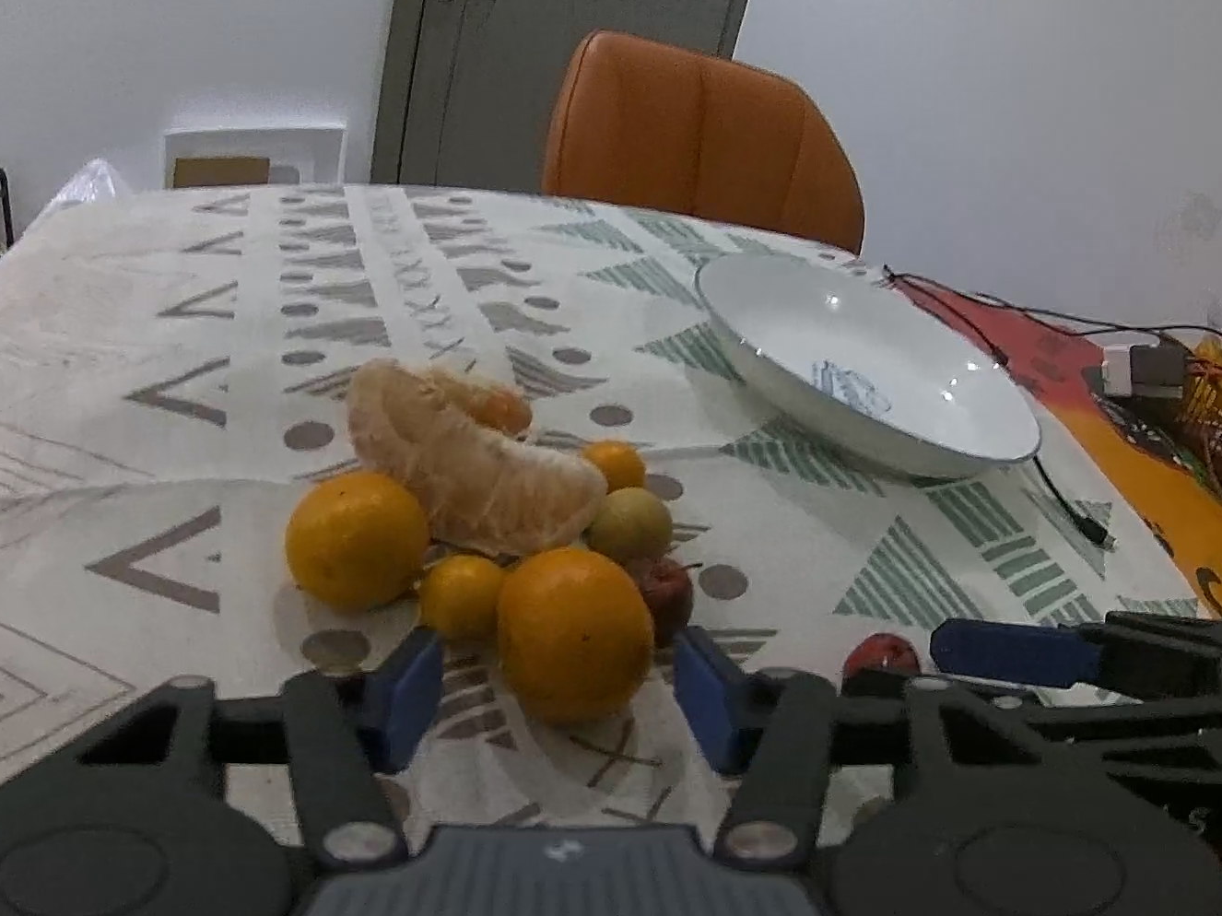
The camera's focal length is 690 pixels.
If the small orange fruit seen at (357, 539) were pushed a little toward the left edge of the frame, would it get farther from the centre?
Yes.
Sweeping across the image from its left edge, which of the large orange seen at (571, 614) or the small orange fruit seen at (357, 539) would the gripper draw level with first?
The small orange fruit.
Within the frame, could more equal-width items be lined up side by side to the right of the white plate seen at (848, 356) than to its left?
No.
